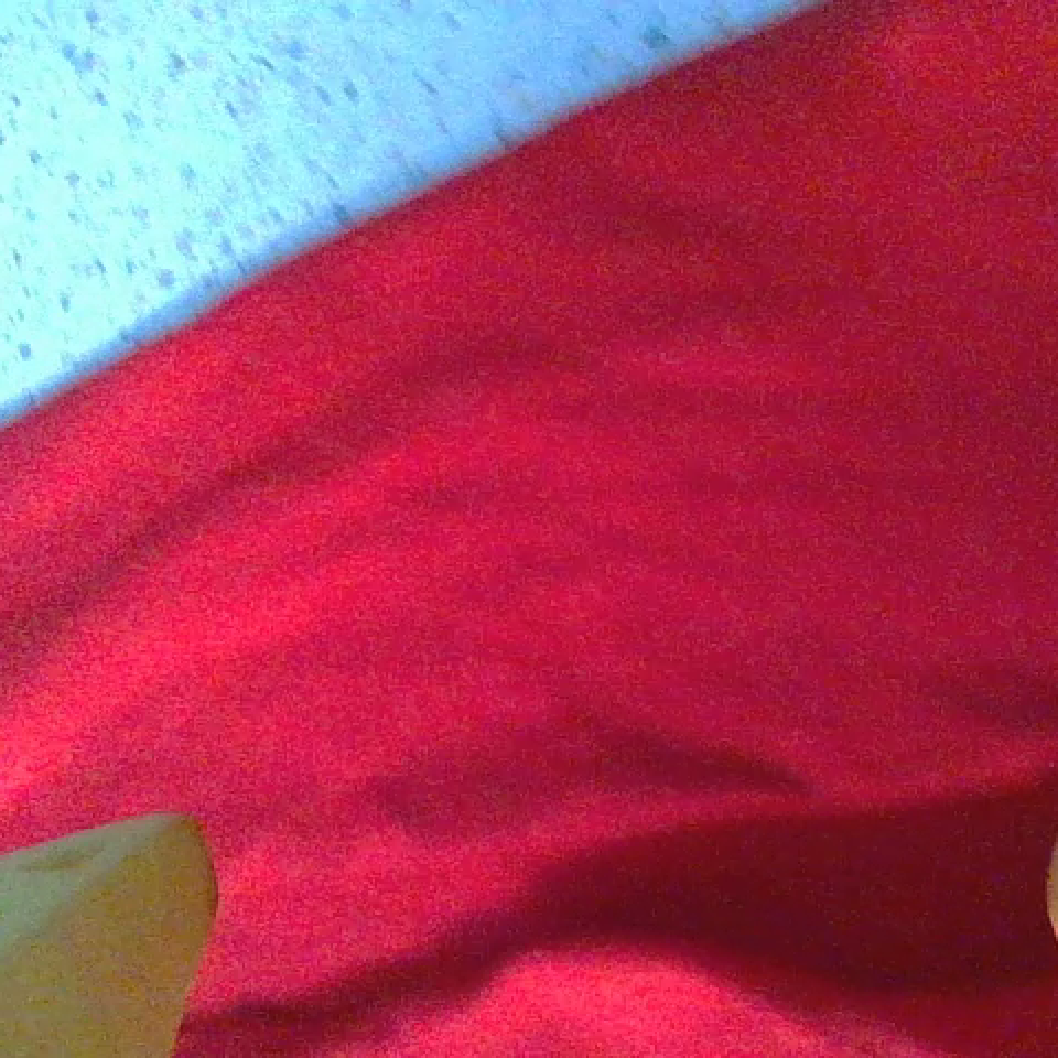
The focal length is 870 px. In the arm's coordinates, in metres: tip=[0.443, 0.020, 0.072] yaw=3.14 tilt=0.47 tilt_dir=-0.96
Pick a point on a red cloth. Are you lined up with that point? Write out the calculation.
Red cloth: at (629, 589)
Where the gripper would land: (717, 722)
Error right in the picture ≈ -0.015 m
Error up in the picture ≈ 0.022 m
Picture right, in the arm's axes = (cos(yaw), sin(yaw)) = (cos(3.14), sin(3.14)) = (-1.000, 0.002)
Picture up, in the arm's axes = (-sin(yaw), cos(yaw)) = (-0.002, -1.000)
Move = error right × picture right + error up × picture up = -0.015 × (-1.000, 0.002) + 0.022 × (-0.002, -1.000) = (0.015, -0.022) m
New position = tip + move = (0.443, 0.020) + (0.015, -0.022) = (0.458, -0.002) m
Length of the move = √(0.015² + (-0.022)²) = 0.027 m
Lined up (within 0.02 m)? 0.027 ≥ 0.02, so no
